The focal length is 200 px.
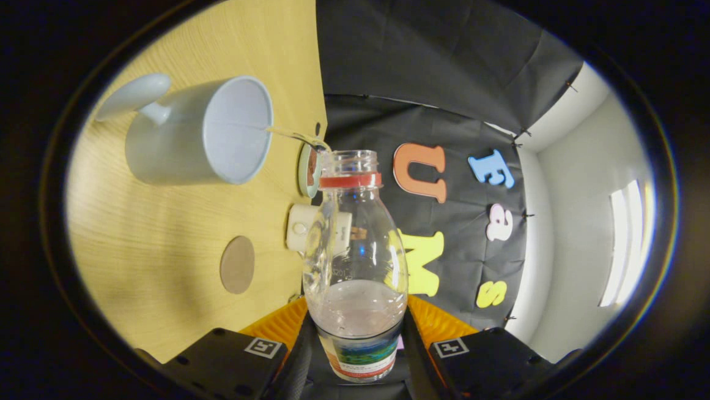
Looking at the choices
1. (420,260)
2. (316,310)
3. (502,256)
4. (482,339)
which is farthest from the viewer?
(502,256)

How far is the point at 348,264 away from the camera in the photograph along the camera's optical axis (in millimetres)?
92

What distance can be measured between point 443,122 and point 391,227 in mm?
1182

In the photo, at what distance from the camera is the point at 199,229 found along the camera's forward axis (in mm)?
197

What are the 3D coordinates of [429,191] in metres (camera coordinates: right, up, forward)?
(0.355, 0.051, 0.913)

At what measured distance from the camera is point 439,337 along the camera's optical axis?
71 mm

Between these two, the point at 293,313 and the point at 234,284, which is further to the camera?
the point at 234,284

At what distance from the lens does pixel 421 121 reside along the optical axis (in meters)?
0.997

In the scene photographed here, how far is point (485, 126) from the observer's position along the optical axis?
110.5cm

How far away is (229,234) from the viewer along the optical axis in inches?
10.62

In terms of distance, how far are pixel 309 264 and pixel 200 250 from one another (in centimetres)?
20.2

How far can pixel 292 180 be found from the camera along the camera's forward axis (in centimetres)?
57.1

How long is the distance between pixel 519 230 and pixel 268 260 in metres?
1.447

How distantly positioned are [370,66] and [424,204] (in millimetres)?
823

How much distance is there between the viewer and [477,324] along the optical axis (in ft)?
2.661

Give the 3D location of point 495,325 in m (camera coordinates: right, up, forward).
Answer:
(0.964, -0.950, 0.830)

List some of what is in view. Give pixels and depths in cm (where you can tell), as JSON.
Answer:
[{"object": "cup", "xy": [202, 130], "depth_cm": 7.8}, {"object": "clear bottle", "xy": [355, 256]}]
